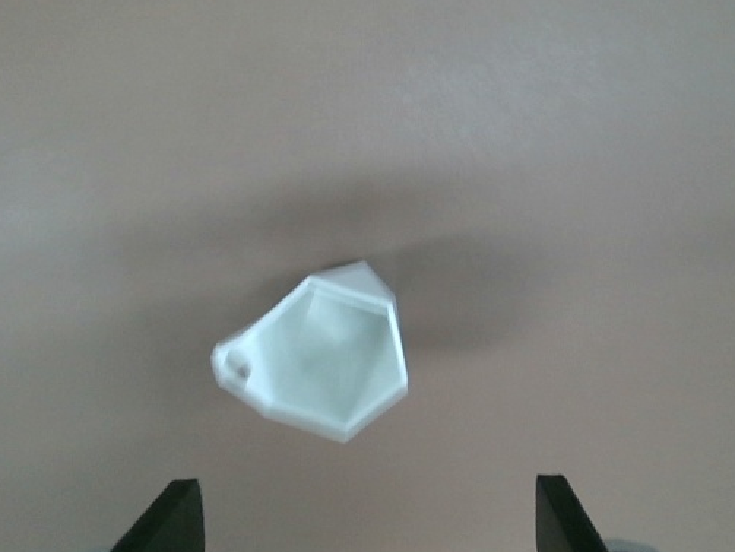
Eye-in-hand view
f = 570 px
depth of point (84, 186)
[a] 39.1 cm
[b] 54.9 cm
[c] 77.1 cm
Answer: [a] 39.1 cm
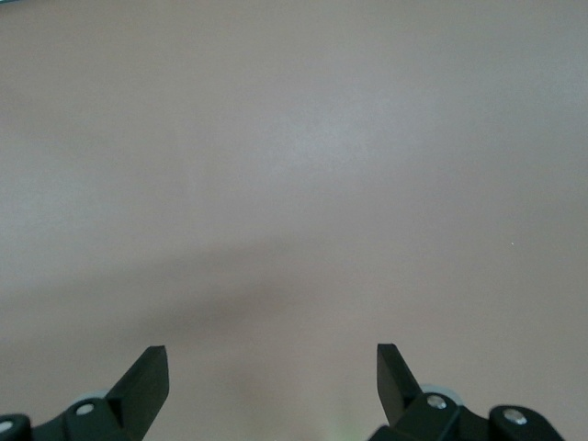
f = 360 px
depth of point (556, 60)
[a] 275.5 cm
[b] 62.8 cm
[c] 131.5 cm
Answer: [b] 62.8 cm
